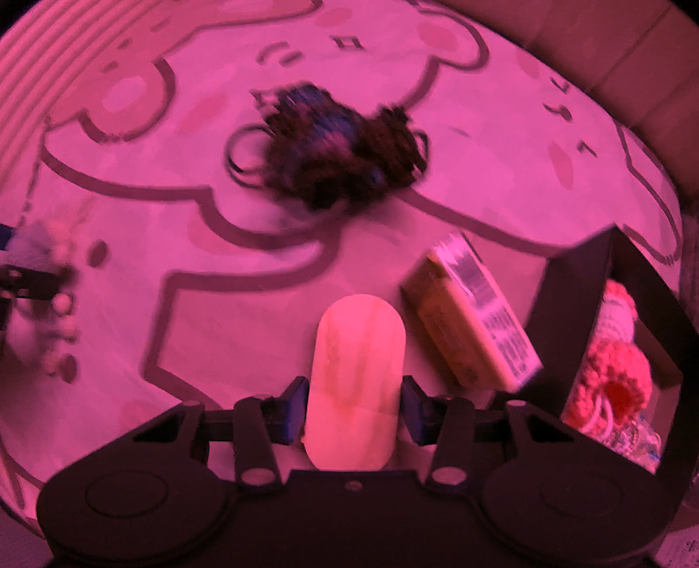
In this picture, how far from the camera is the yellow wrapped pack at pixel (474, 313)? approx. 131 mm
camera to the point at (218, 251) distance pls approx. 170 mm
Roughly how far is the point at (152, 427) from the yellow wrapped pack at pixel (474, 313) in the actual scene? approx. 125 mm
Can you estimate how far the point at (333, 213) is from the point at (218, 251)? approx. 71 mm
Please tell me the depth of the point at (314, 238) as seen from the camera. approx. 183 mm
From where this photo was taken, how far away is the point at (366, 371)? approx. 129 mm
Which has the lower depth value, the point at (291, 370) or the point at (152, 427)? the point at (152, 427)
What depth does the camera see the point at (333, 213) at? approx. 186 mm
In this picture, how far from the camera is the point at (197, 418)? approx. 77 mm
